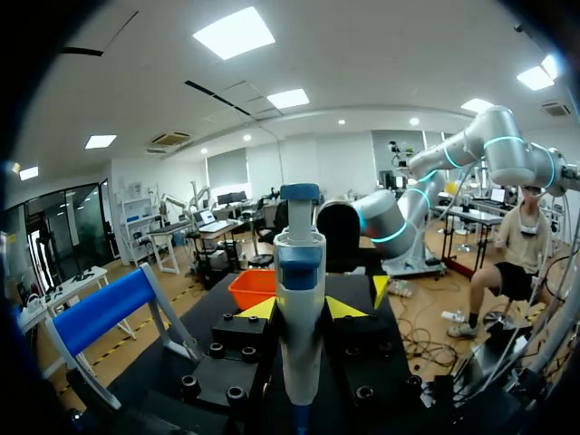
Tell me by how much pixel (401, 89) is farther from the camera than pixel (395, 306). In m, please. A rough figure will do. Reply in plain English.
Along the depth axis, pixel (401, 89) lies beyond pixel (395, 306) by 0.7 meters.
Tell me by how much pixel (220, 71) is farther from the camera than pixel (309, 342). In m, please. A rough figure will do. Reply in plain English.
Along the depth axis, pixel (220, 71) lies beyond pixel (309, 342) by 1.4 meters.
Tell me by how much pixel (169, 232) is farther from the camera than pixel (292, 79). In m, please. A rough figure will do. Reply in plain English.
Along the depth axis, pixel (169, 232) lies beyond pixel (292, 79) by 0.5 meters.
How far is pixel (354, 70) from me, looking through this camera? In m, please. A rough figure will do. Reply in plain English.
The depth of pixel (354, 70) is 1.8 meters.
Measure the straight-line distance from pixel (220, 71) to pixel (395, 306). In m, please. A rough figure will do. Reply in plain English.
The segment joining pixel (220, 71) and pixel (395, 306) has a length of 3.1 meters.
